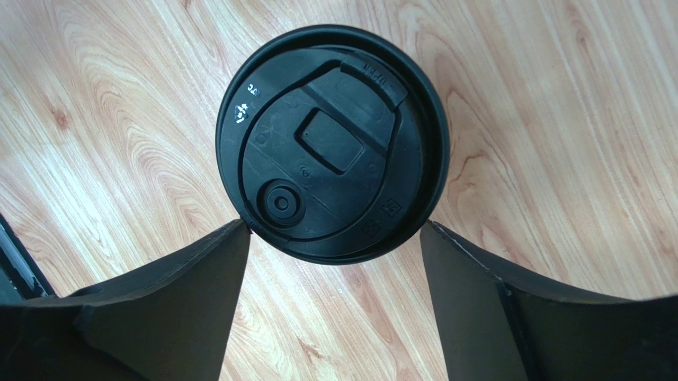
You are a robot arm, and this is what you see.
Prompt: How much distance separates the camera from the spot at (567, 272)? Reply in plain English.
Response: It's 20.6 centimetres away.

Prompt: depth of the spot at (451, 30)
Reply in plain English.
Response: I'd say 18.9 centimetres.

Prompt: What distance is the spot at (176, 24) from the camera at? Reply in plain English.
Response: Around 22.3 centimetres.

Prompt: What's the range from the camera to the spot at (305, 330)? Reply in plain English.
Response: Roughly 25.9 centimetres from the viewpoint.

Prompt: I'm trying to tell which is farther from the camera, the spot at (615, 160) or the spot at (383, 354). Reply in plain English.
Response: The spot at (383, 354) sits farther back.

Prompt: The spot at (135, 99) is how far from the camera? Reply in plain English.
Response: Around 24.3 centimetres.

